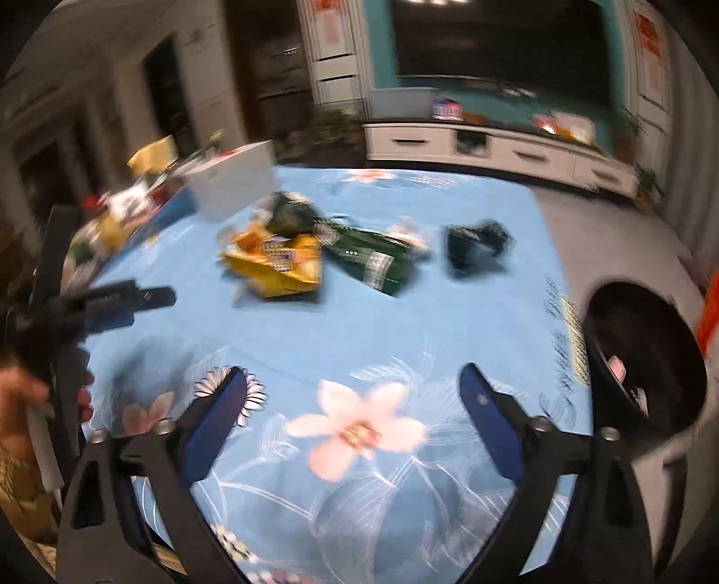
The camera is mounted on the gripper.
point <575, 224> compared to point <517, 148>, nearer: point <575, 224>
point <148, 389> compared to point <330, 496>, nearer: point <330, 496>
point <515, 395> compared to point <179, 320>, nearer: point <515, 395>
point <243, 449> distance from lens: 17.0 cm
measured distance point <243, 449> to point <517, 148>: 192.4 cm
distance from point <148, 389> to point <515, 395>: 33.6 cm
